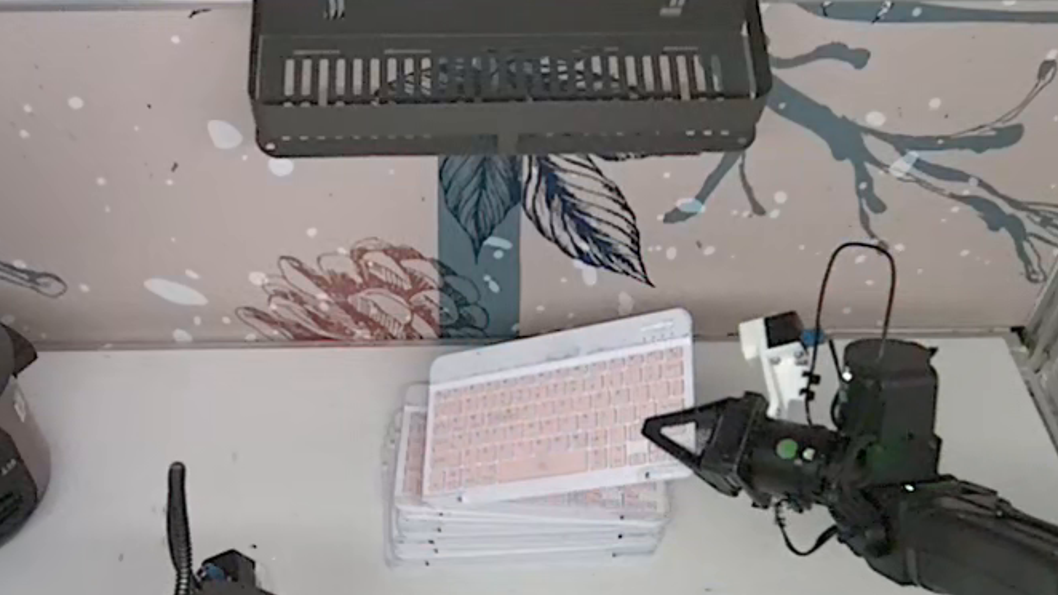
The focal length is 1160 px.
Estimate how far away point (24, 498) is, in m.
1.02
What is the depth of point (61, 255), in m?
1.19
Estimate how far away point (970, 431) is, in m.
1.17
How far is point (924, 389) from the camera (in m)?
0.77
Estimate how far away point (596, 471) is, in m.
0.96
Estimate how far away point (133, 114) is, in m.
1.08
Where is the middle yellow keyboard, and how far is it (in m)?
(534, 543), 1.058 m
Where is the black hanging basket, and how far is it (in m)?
(336, 69), 0.957 m
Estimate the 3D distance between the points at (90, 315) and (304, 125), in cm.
42.6
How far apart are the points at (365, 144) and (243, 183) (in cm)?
24.7
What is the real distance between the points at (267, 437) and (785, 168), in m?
0.57
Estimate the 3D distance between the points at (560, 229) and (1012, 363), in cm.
49.9
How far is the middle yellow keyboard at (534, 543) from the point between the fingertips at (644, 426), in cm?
17.3
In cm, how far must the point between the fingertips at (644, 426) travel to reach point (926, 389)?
23.3
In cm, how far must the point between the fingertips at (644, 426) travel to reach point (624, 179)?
31.4
